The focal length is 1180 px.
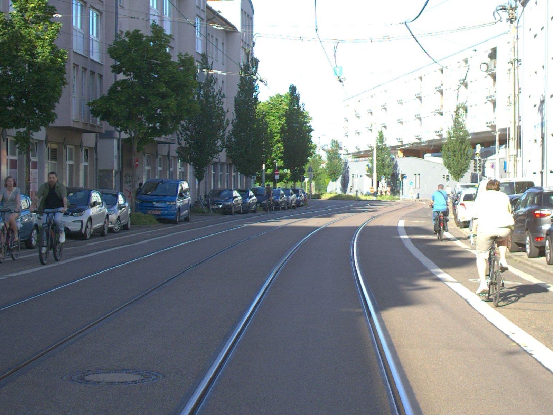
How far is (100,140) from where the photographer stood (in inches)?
2115

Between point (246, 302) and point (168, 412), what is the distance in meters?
7.53

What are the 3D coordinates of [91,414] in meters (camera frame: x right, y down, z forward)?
(-1.23, 1.37, 7.90)

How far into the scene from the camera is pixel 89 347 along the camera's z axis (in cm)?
1115

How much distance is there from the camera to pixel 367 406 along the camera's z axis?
8.33 meters

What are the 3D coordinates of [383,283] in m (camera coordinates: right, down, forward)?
(1.68, 1.18, 18.64)

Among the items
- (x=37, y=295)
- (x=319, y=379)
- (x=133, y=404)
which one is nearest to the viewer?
(x=133, y=404)

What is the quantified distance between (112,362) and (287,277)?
945 cm

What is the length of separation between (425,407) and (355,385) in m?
0.99

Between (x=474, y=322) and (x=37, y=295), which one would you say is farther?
(x=37, y=295)

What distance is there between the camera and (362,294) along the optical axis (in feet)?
54.9

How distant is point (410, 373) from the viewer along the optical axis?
9733 millimetres

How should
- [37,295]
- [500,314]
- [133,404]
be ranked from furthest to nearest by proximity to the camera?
[37,295] > [500,314] > [133,404]

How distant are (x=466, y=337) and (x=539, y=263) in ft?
46.4

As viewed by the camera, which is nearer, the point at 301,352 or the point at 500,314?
the point at 301,352

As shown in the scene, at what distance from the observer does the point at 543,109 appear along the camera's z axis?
54.6m

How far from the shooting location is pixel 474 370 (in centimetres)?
1005

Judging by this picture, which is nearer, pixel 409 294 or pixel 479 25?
pixel 409 294

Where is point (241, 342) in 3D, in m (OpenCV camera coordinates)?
(-0.34, 1.31, 11.60)

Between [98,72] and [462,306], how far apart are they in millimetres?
35853

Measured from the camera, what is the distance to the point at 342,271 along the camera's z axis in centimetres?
2092

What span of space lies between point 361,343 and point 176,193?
4038 centimetres

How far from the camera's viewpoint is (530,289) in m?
18.9
